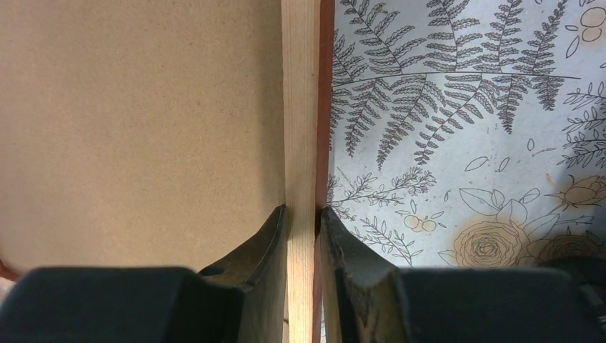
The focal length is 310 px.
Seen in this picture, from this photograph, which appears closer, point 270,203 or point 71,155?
point 270,203

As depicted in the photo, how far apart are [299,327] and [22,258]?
277mm

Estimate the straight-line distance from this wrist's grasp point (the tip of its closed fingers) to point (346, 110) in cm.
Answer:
6.1

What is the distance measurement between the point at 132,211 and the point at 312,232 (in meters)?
0.127

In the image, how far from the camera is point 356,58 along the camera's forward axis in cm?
15.6

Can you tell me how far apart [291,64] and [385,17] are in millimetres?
62

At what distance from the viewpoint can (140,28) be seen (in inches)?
5.78

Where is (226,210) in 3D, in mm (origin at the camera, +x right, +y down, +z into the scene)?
(-44, 19, 170)

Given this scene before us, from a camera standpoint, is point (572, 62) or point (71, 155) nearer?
point (572, 62)

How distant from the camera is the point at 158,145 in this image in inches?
6.73

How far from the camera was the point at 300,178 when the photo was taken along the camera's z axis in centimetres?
13.6

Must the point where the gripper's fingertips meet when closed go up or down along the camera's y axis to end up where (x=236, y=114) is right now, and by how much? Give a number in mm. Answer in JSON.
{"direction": "up", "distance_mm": 47}

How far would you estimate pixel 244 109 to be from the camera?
144mm

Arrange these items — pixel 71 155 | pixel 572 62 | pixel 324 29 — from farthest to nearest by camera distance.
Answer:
pixel 71 155
pixel 572 62
pixel 324 29

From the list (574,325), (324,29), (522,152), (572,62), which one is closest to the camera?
(574,325)

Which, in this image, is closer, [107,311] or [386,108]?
[107,311]

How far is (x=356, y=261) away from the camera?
0.080 metres

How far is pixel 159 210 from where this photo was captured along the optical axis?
0.189m

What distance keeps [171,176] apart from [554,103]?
0.200 meters

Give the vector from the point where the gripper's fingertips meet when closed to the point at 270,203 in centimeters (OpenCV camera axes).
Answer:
(-1.7, -0.4, 0.9)

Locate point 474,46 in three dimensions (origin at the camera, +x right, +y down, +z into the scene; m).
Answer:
(0.078, -0.060, 0.142)

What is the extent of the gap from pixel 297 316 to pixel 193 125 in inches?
4.59

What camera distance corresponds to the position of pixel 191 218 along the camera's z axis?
0.594ft

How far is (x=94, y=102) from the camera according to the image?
0.176 m

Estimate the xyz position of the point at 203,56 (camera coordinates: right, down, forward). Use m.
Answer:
(-0.047, -0.055, 0.142)

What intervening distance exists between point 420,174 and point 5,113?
278 mm

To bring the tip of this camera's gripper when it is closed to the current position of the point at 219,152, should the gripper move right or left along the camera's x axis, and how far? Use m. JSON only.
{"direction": "left", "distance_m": 0.044}
